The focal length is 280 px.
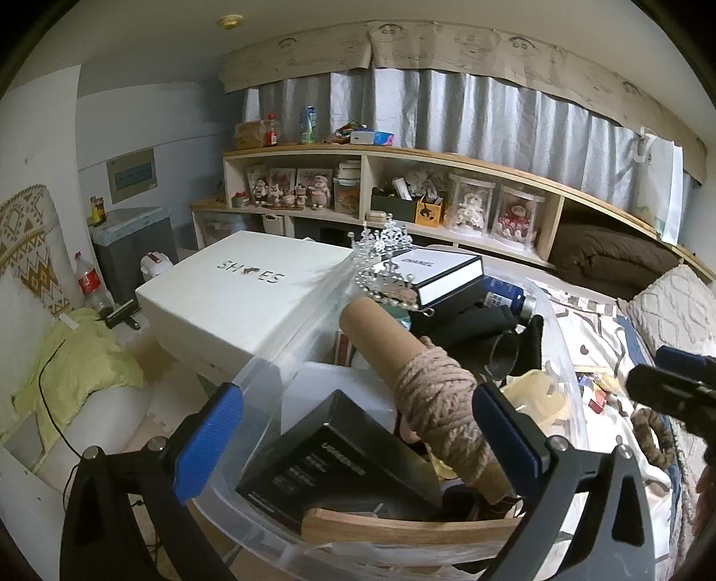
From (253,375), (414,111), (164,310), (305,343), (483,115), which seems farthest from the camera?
(414,111)

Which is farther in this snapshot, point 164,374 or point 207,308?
point 164,374

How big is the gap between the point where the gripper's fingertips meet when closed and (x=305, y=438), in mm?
44

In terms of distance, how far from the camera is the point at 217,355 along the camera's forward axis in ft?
0.91

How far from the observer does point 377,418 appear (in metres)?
0.18

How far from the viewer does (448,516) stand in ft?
0.44

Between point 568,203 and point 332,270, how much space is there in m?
1.02

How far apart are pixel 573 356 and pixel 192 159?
7.738 feet

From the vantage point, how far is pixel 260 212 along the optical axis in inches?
44.53

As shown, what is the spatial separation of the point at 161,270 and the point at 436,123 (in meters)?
1.18

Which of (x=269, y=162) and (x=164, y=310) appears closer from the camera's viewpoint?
(x=164, y=310)

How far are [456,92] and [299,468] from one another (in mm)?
1253

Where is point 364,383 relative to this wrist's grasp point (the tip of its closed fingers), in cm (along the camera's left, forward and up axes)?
(-0.7, 7.8, -2.5)

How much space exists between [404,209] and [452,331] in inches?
32.69

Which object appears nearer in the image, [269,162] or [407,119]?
[407,119]

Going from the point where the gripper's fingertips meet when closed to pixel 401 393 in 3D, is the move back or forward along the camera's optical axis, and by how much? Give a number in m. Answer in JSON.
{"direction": "forward", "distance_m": 0.045}

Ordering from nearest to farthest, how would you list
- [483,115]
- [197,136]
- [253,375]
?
[253,375] → [483,115] → [197,136]

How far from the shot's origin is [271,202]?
115.1cm

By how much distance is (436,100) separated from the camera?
2.811 feet

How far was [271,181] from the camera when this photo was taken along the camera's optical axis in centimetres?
114.8

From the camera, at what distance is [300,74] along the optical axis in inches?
37.05

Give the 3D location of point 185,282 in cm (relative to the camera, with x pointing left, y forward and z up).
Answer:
(24.6, 34.4, 3.5)

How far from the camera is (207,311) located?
290 mm

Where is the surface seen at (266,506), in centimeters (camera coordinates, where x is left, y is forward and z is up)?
(6.0, 14.1, -13.3)

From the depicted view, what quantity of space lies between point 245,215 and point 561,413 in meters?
1.35

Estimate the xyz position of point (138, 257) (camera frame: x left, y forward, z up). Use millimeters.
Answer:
(896, 867, 206)

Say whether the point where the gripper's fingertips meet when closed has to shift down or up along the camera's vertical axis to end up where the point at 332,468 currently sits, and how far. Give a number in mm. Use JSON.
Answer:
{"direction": "down", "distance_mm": 54}
